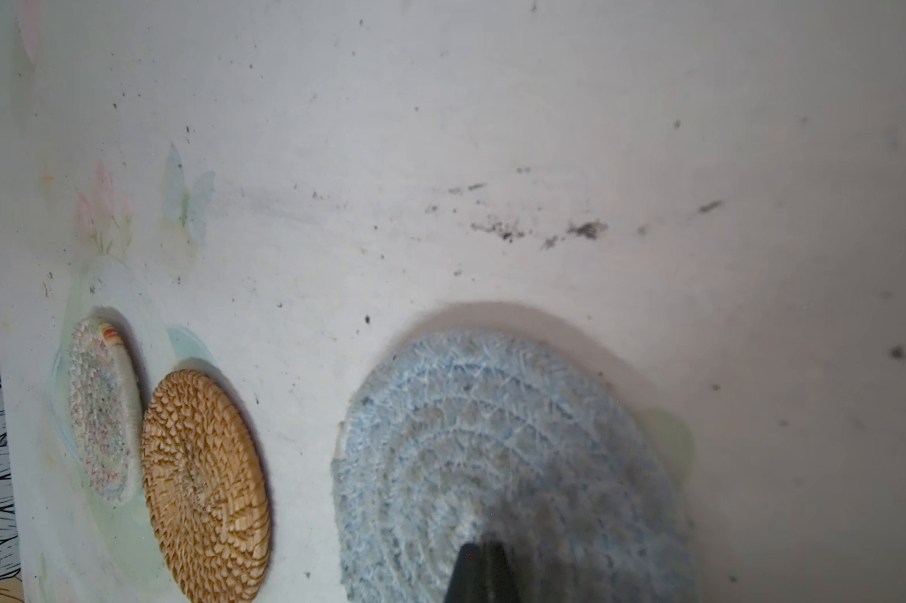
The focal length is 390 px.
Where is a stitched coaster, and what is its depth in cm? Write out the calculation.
Position in the image: (104, 395)
Edge pixels: (98, 319), (113, 502)
Apparent size = √((113 − 98)² + (502 − 319)²) = 184 px
Actual size ≈ 10.1 cm
Depth = focal length × actual size ÷ apparent size = 390 × 10.1 ÷ 184 = 21.4 cm
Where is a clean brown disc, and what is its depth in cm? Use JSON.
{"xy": [204, 477], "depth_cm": 17.4}
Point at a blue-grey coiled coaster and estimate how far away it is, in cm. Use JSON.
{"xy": [489, 445], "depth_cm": 9.6}
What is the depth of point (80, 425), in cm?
25.0
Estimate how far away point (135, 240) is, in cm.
20.0
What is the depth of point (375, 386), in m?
0.116
